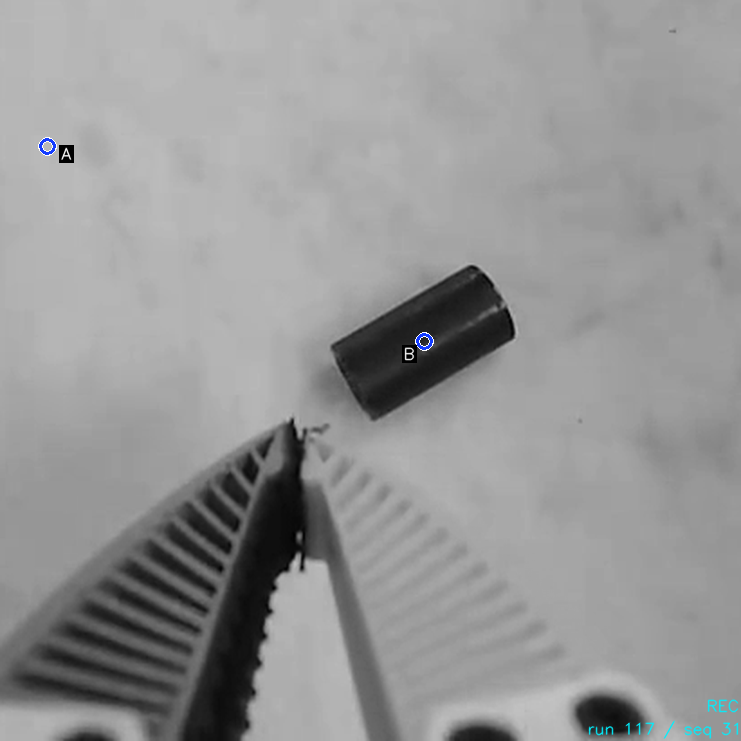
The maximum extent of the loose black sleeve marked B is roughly 37 mm.
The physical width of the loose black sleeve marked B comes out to 18 mm.
